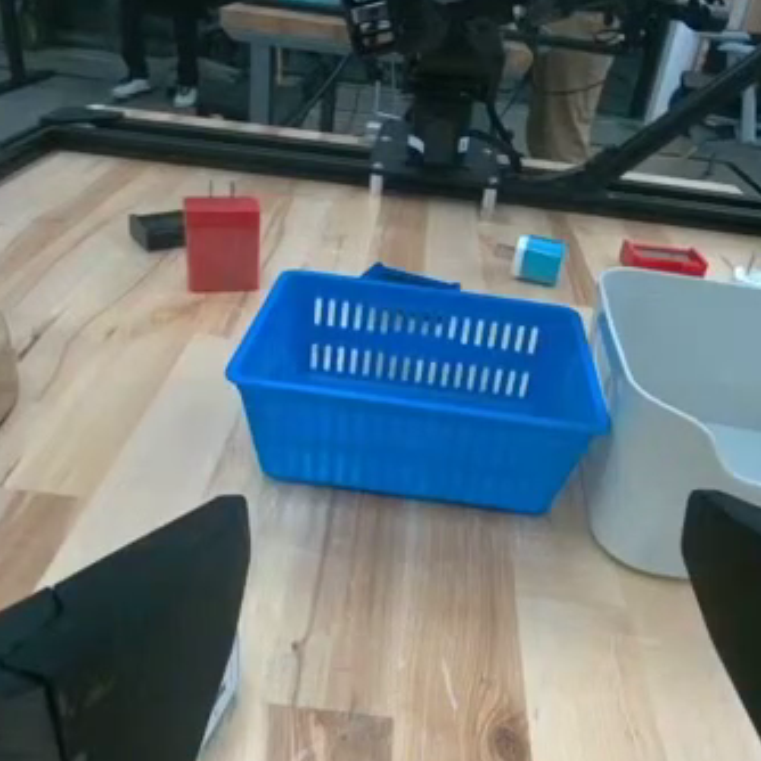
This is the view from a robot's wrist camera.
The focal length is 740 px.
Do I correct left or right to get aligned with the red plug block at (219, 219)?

left

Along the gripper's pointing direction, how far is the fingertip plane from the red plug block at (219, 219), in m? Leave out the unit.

0.37

